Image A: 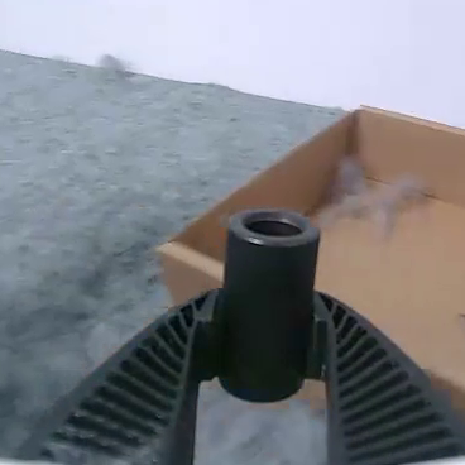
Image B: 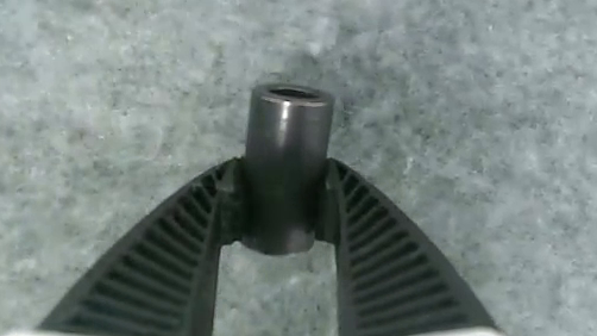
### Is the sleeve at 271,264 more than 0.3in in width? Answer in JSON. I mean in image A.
{"answer": true}

